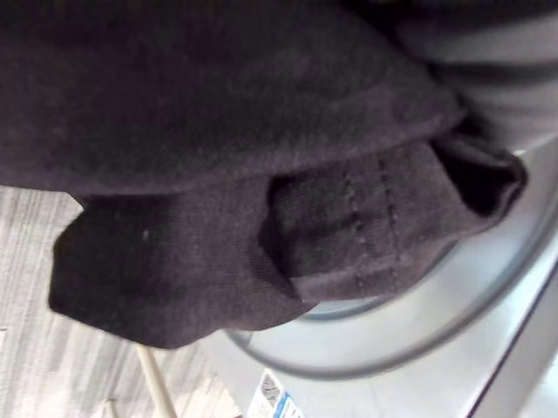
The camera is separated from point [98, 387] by 30.5 inches.
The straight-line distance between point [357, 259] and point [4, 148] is 3.8 inches.
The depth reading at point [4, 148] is 2.8 inches.
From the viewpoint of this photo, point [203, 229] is 2.4 inches away.
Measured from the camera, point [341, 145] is 2.5 inches away.
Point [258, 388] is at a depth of 9.9 inches.
